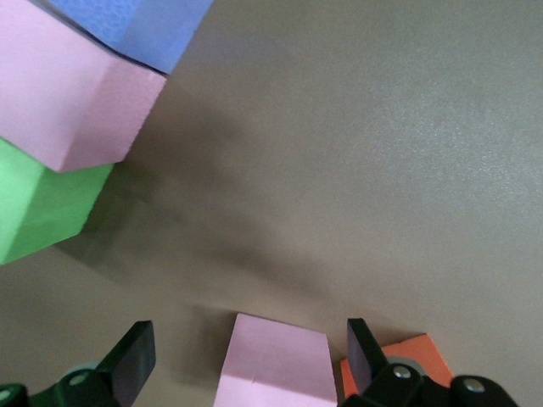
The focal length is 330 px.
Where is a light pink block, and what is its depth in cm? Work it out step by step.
Location: (275, 360)
Endpoints: (225, 359), (331, 359)
Span in pixels = 331 - 225 = 106 px
Actual span: about 6.4 cm
Distance from the camera = focal length * actual span / span in pixels = 330 * 6.4 / 106 = 19.9 cm
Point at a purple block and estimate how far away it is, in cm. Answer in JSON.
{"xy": [81, 89], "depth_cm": 13.5}
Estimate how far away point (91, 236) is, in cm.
22.1
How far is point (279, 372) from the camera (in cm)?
17.8
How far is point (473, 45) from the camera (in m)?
0.18
